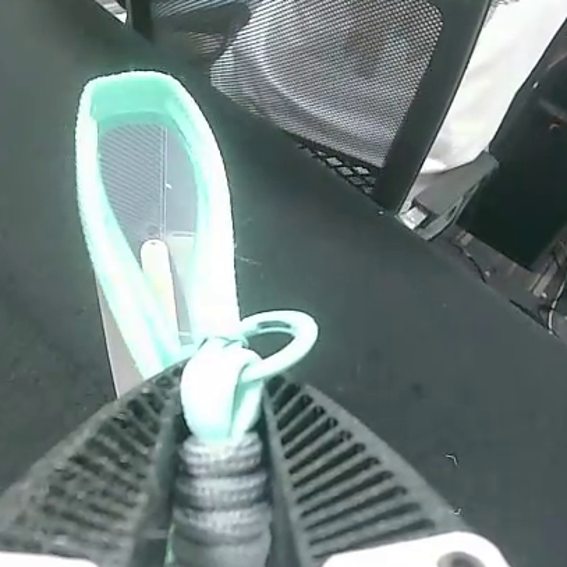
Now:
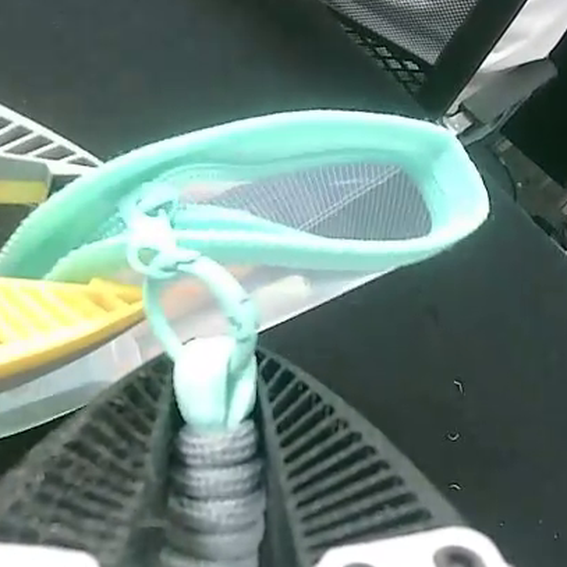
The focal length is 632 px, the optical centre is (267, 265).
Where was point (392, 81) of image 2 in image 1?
[348, 186]
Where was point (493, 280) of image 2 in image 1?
[466, 352]
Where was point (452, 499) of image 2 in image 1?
out of view
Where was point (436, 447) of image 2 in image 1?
hidden
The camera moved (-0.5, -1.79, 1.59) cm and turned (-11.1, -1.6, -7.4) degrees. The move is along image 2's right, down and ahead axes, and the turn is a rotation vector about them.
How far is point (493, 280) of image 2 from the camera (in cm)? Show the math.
Same point in image 1: (466, 352)
Lens distortion: small
With the camera's turn undone = (466, 352) rotated by (11.1, 1.6, 7.4) degrees = (478, 255)
Parallax in y = 255 - 280 = -25 px
Pixels from centre = 255 - 265 = -10 px
Depth = (focal length · move down - pixels from centre · move ahead) / parallax = (632 · (-1.79) - (-10) · 1.59) / (-25) = (-1131.28 - (-15.9)) / (-25) = -1115.38 / (-25) = 44.6 cm
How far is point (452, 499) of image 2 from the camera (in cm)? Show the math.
Same point in image 1: out of view, so can't triangulate
Depth by eye ≈ 35.1 cm
